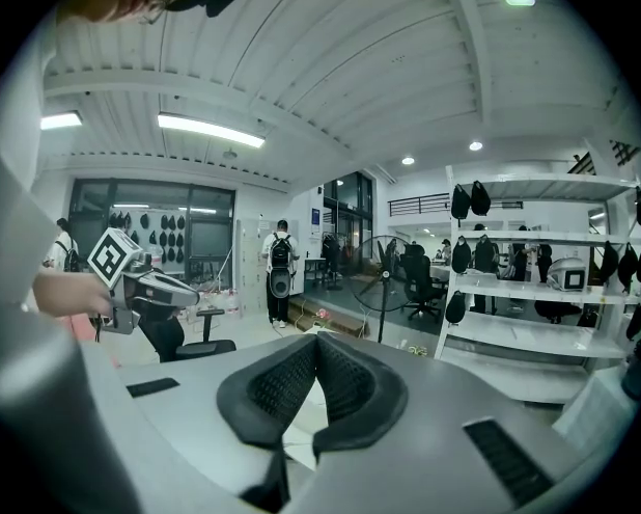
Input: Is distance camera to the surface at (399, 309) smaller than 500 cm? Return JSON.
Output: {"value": true}
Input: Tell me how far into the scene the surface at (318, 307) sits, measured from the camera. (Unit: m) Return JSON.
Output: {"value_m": 2.679}
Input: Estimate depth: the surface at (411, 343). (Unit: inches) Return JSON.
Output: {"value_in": 65.8}
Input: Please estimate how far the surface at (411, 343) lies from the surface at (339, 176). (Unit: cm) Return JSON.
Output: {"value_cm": 273.6}
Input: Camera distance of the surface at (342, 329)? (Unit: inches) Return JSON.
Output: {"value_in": 81.4}
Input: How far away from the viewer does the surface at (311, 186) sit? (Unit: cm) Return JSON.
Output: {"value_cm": 298.7}
